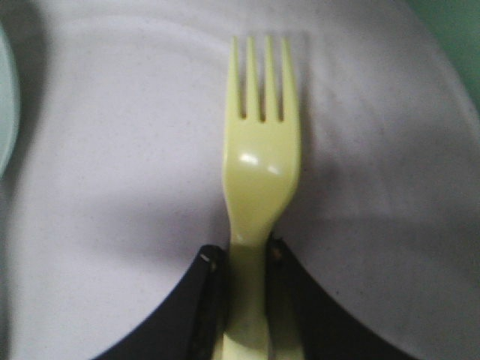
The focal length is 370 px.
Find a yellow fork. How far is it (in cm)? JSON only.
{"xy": [262, 144], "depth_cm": 11.0}
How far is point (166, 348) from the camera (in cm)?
6.4
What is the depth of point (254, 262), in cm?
11.0
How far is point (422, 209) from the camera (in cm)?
11.3
